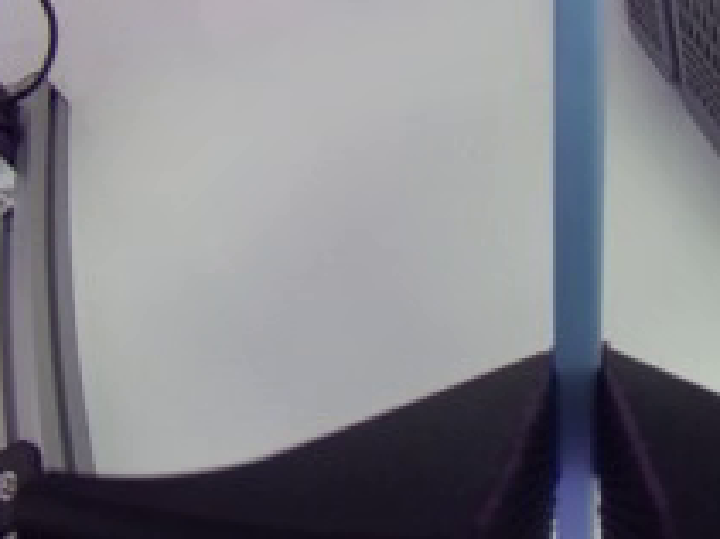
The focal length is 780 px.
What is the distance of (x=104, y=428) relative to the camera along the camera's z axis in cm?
38.6

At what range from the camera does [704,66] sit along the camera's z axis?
0.266 meters

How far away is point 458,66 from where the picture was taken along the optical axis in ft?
1.297

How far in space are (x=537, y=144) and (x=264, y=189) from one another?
14.7 centimetres

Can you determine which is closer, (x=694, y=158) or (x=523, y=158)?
(x=694, y=158)

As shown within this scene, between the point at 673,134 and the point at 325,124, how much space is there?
184mm

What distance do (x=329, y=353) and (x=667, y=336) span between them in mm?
147

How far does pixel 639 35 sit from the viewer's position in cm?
34.0

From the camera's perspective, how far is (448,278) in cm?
33.9

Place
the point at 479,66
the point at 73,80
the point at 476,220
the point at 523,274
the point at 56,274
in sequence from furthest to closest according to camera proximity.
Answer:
1. the point at 73,80
2. the point at 56,274
3. the point at 479,66
4. the point at 476,220
5. the point at 523,274

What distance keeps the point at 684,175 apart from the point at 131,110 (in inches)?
13.94

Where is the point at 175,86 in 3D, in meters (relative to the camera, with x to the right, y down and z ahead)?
(-0.124, -0.113, 0.490)

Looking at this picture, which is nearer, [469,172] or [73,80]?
[469,172]

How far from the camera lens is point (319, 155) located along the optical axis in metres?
0.406

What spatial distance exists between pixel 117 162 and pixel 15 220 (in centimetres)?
8.1

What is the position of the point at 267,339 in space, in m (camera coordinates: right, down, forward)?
(-0.044, 0.033, 0.366)

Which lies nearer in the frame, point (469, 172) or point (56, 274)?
point (469, 172)

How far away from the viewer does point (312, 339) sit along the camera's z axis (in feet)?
1.167

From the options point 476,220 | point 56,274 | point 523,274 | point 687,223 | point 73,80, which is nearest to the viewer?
point 687,223

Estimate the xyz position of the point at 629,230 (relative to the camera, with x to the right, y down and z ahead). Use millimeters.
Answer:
(113, -16, 312)

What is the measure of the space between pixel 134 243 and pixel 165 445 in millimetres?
124

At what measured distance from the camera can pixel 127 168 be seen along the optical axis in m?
0.470

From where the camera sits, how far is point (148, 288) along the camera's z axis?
415 millimetres
